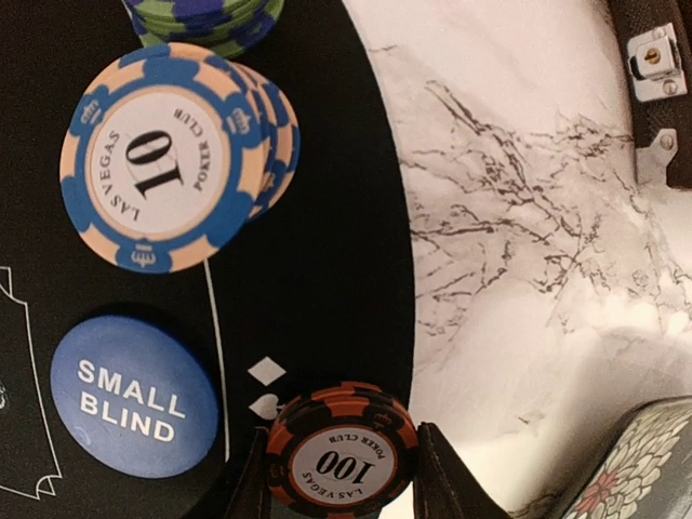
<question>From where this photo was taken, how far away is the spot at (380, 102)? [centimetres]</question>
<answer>Roughly 8.9 cm.</answer>
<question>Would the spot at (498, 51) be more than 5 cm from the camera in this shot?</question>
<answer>yes</answer>
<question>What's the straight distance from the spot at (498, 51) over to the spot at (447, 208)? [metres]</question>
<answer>Roughly 0.054 m in a straight line.</answer>
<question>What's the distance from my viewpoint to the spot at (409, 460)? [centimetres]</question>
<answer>7.4 cm or so.</answer>
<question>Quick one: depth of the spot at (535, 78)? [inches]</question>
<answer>About 3.9 in.</answer>
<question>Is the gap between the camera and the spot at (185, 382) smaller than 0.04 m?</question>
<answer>no</answer>
